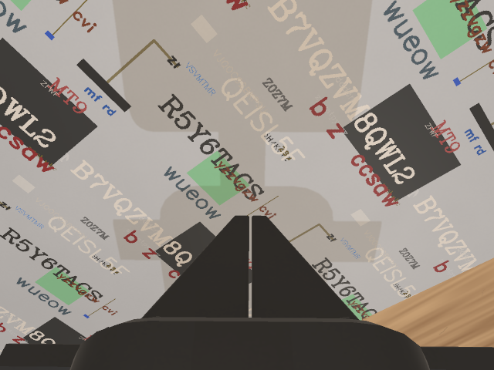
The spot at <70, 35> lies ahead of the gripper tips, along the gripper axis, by 4.3cm.
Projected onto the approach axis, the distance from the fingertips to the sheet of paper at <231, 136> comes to 4.1cm.
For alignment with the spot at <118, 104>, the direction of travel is left.
